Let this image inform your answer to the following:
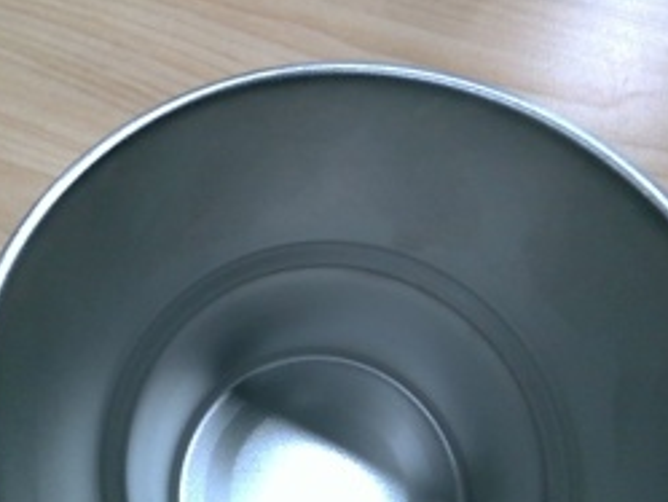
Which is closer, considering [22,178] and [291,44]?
[22,178]

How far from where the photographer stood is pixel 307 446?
110 mm

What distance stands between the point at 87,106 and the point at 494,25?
0.152 metres

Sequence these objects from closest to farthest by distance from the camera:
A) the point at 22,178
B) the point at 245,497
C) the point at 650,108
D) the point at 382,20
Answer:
the point at 245,497
the point at 22,178
the point at 650,108
the point at 382,20

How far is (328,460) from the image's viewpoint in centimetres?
10.9

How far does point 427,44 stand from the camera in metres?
0.218

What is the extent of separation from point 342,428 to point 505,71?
0.493 feet

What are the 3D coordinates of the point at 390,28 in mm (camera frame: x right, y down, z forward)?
(21, -83, 223)

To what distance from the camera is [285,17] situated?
0.739 ft

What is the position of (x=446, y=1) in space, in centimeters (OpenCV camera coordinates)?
(4.3, -9.6, 23.2)

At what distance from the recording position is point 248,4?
0.230 m

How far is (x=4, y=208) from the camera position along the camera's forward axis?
17.4 cm

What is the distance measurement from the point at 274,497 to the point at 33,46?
0.644ft

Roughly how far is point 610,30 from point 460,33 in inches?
2.12

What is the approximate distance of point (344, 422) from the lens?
0.111m

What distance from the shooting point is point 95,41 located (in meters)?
0.216

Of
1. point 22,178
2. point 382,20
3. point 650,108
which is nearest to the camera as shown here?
point 22,178

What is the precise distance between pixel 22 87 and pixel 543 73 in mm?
186

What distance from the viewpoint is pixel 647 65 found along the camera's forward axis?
0.700 ft

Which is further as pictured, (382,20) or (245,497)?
(382,20)

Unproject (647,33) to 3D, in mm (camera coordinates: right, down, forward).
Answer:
(112, -78, 223)

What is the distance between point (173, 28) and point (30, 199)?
0.090 m
